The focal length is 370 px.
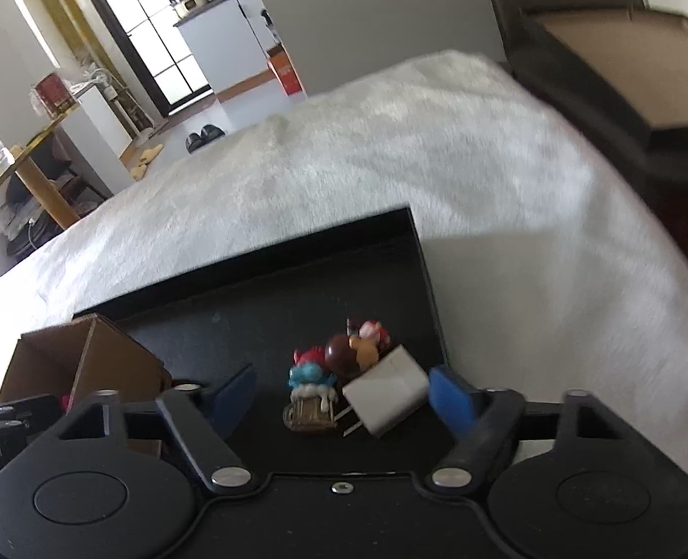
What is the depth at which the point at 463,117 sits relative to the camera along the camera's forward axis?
0.392 meters

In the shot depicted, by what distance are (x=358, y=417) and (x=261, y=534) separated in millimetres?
189

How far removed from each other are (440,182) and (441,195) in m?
0.018

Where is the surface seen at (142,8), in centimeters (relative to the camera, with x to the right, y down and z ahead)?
(-163.5, -221.0, 211.5)

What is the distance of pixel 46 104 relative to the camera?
30.58 inches

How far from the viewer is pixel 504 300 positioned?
0.775 ft

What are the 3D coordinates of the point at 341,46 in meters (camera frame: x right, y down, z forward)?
(-0.011, -0.929, 1.289)

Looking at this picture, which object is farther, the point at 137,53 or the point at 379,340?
the point at 137,53

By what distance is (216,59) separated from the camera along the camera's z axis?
221.3 centimetres

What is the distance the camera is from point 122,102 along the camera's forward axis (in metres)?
2.487

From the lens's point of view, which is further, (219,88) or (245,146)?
(219,88)

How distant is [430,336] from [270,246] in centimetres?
14.9

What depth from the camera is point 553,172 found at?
288mm

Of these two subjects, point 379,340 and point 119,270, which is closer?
point 379,340

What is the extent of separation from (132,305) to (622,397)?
433 millimetres

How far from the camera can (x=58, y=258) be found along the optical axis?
0.651 metres

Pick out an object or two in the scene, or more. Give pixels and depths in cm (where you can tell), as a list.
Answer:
- white charger plug (390, 395): 20.8 cm
- tiny mug (310, 390): 22.5 cm
- shallow black tray (420, 271)

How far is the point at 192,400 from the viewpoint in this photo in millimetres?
86
